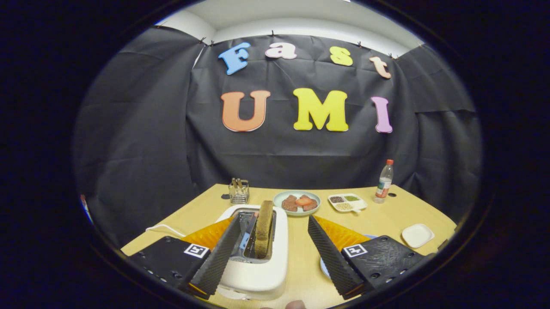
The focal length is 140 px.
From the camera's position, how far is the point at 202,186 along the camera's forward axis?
818mm

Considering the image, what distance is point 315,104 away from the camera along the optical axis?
79.2 cm

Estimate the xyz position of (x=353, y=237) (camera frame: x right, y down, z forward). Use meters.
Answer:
(0.060, 0.074, 0.081)

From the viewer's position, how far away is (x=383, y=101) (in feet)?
2.34

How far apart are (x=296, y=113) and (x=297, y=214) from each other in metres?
0.65

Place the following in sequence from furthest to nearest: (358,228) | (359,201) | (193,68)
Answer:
(193,68)
(359,201)
(358,228)

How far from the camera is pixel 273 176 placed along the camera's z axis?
2.776ft

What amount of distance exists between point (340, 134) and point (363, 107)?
0.30 meters

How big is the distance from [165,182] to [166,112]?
1.484 feet

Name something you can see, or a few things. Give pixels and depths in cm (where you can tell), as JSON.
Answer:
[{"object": "divided tray", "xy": [347, 203], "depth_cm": 52.6}, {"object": "counter", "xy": [386, 214], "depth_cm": 38.5}, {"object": "bottle", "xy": [383, 181], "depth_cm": 48.1}, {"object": "wire rack", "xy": [239, 192]}, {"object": "toaster", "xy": [257, 257]}, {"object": "small white dish", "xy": [418, 235]}]

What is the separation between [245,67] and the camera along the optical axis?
750mm

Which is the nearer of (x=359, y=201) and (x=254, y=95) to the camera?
(x=359, y=201)

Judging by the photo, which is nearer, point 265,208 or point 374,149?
point 265,208

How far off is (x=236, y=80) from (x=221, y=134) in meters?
0.45

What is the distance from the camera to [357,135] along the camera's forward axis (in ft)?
2.62

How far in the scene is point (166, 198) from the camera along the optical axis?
0.53 metres

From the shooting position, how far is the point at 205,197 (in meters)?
0.57

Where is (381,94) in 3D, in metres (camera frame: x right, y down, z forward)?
(0.765, -0.540, 0.703)
